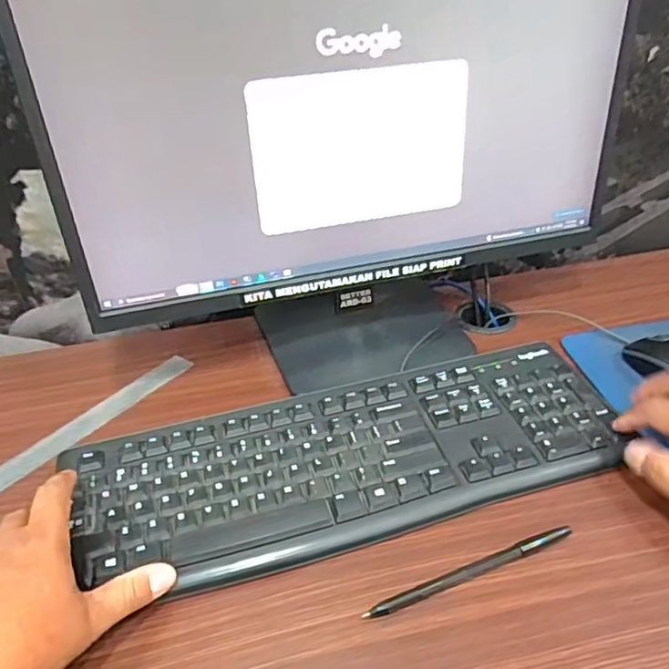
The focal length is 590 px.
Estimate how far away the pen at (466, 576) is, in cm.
38.4
